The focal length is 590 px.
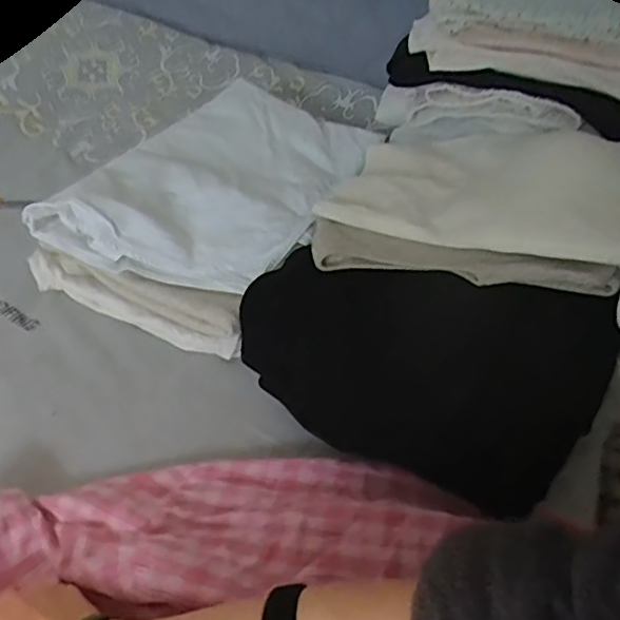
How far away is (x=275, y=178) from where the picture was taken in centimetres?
68.8

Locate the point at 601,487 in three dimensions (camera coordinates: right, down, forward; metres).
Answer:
(0.257, 0.157, 0.524)

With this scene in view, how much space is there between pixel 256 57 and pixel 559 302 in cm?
77.0

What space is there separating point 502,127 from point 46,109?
2.325 ft

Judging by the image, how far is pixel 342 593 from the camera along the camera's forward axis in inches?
12.82

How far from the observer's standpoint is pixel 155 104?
0.955m

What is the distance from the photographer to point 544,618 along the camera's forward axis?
255mm

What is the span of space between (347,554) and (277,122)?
54.5 centimetres

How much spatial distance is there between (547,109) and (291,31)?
0.573 m

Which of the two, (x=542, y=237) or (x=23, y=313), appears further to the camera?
(x=23, y=313)

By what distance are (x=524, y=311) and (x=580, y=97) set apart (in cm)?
19.4

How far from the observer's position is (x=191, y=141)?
74.9cm

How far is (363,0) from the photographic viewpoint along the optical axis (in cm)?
83.6

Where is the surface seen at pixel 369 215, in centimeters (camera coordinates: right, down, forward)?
(5.1, -8.0, 50.6)

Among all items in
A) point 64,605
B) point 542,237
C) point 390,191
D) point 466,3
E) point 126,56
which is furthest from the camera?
point 126,56

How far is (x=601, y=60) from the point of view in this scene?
0.566 meters

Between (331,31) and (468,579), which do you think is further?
(331,31)

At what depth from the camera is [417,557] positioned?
430 mm

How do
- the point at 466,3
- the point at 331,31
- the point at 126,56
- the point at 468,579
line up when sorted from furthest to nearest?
the point at 126,56, the point at 331,31, the point at 466,3, the point at 468,579

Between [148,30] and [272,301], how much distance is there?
0.796 m

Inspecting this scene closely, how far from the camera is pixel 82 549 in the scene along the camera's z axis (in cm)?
43.8

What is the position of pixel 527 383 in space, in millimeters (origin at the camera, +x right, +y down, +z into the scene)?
(179, 60, 487)

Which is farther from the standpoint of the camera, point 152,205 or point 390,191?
point 152,205
